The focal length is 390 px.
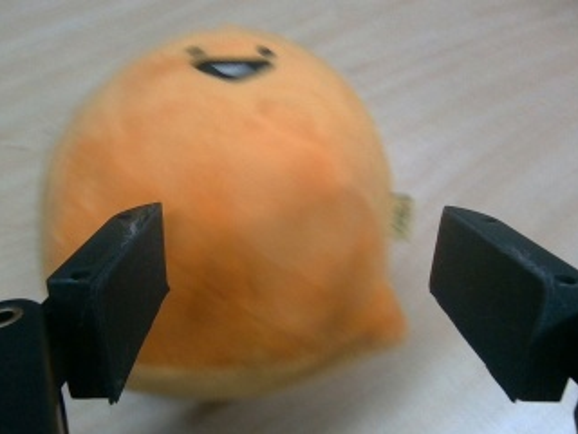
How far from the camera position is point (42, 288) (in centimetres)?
19.0

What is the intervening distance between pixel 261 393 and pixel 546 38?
29.9 centimetres

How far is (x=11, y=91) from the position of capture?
263 millimetres

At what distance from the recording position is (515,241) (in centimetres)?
8.3

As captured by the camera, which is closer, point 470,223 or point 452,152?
point 470,223

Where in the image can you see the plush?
(242, 208)

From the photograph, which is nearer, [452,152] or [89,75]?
[452,152]

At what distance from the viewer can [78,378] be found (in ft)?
0.217

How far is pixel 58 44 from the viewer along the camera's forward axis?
0.945 ft

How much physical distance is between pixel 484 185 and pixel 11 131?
0.292 m

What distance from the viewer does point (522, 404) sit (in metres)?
0.166

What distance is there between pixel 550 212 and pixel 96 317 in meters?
0.225

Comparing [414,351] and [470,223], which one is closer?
[470,223]

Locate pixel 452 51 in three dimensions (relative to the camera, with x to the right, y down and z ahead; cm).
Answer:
(11.2, -11.4, 27.6)

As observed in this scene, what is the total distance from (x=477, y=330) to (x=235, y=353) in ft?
0.295

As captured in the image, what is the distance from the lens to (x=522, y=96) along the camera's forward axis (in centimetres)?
25.4

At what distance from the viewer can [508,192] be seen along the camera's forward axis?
0.716 ft

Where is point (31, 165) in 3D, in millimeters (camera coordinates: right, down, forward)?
(-158, -32, 230)
